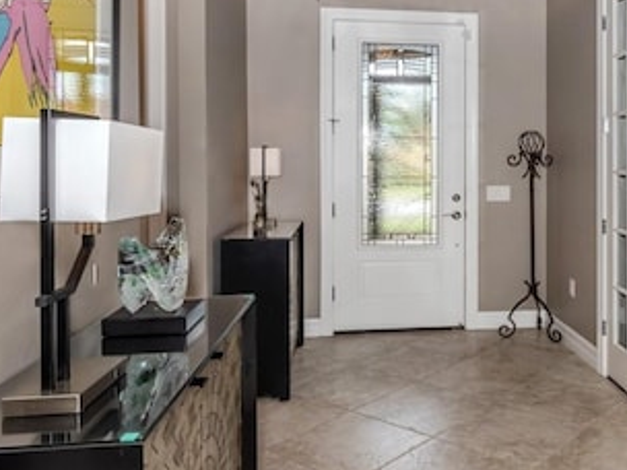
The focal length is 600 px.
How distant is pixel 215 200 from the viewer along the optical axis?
3356 millimetres

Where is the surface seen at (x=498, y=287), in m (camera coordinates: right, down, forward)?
(1.44, 0.39, 4.56)

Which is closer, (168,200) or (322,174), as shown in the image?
(168,200)

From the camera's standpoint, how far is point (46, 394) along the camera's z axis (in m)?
1.17

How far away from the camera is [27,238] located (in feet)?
4.77

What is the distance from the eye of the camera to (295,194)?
4.47m

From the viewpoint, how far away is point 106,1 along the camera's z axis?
180 cm

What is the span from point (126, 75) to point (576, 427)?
2.60 meters

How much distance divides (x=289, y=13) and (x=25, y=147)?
3.53 meters

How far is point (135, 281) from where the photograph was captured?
1.56 meters

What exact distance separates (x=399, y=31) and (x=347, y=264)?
179cm

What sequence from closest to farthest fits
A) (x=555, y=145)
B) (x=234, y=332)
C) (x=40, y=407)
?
(x=40, y=407), (x=234, y=332), (x=555, y=145)

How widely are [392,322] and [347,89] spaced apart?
179 centimetres

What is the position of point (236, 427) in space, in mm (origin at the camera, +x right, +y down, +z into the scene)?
(-222, 561, 1825)

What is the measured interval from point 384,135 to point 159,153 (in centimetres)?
324

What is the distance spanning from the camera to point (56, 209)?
112 cm

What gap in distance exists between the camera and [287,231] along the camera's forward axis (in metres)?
3.73

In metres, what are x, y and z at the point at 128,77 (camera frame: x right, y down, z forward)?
(-0.61, -0.54, 2.00)

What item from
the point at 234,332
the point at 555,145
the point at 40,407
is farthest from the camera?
the point at 555,145

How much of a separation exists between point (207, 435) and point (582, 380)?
109 inches

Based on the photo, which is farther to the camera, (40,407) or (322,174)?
(322,174)

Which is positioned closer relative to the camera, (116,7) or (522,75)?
(116,7)

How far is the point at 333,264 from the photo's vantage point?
4492 millimetres
